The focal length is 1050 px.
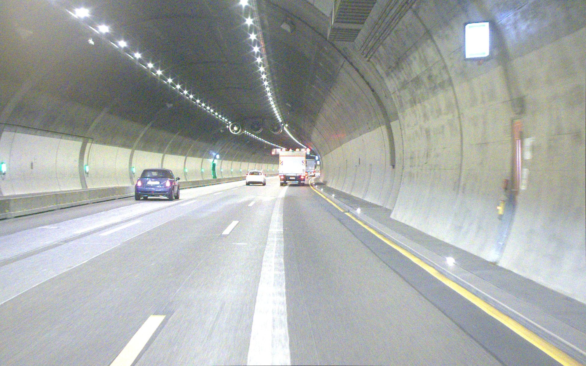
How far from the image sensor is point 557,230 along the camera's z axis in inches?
513

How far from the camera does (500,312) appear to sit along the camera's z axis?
11066mm

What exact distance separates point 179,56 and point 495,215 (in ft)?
149

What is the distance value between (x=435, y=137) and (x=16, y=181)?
28.9m

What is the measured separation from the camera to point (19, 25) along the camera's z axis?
37.3 m

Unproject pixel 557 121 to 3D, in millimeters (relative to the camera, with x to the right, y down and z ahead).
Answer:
(3457, -745, 13560)

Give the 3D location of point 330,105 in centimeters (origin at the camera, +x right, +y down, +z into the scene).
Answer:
(245, -456, 6547)

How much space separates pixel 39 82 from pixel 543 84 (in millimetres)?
35885

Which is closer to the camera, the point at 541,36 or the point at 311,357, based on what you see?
the point at 311,357

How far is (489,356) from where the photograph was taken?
857 cm

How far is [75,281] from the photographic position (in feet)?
45.3

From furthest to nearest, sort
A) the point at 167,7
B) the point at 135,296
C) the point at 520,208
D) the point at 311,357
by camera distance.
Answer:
the point at 167,7 → the point at 520,208 → the point at 135,296 → the point at 311,357

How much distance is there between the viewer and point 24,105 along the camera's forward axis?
155ft

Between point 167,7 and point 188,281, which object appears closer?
point 188,281

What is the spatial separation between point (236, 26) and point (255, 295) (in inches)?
1444

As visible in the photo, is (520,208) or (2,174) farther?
(2,174)

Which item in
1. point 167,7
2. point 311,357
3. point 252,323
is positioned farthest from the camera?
point 167,7

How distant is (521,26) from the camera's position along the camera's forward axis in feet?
46.8

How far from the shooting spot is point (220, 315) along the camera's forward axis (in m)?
10.7

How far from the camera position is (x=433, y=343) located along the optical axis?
364 inches

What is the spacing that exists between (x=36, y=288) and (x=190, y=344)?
469 centimetres

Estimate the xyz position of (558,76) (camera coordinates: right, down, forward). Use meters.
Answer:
(3.38, -1.29, 13.23)

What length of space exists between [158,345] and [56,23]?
32.7 m
